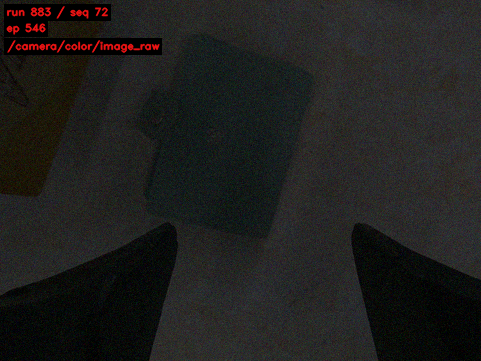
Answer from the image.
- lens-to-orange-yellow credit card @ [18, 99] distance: 11.9 cm
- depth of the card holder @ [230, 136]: 18.8 cm
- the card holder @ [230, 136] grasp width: 8.8 cm
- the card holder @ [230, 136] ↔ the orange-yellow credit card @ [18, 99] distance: 9.8 cm
